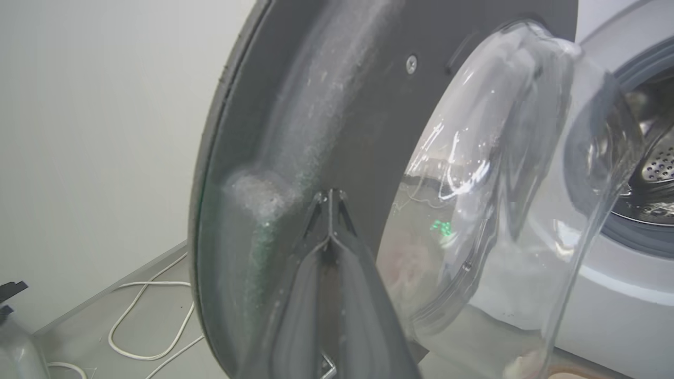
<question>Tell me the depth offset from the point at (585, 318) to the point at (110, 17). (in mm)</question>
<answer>The extra depth of the point at (110, 17) over the point at (585, 318) is 96 mm.</answer>
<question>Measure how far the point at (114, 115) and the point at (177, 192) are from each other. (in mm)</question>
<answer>A string stretched from the point at (114, 115) to the point at (177, 192) would measure 278 mm.</answer>
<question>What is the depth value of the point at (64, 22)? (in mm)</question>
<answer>From where the picture was taken, the point at (64, 22) is about 512 mm away.</answer>
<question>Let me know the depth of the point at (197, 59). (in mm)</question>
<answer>Looking through the camera, the point at (197, 59) is about 699 mm away.</answer>
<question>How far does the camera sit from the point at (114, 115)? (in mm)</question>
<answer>The camera sees the point at (114, 115) at a depth of 646 mm.</answer>
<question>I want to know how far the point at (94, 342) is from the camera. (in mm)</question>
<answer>From where the picture was taken, the point at (94, 342) is about 663 mm away.</answer>
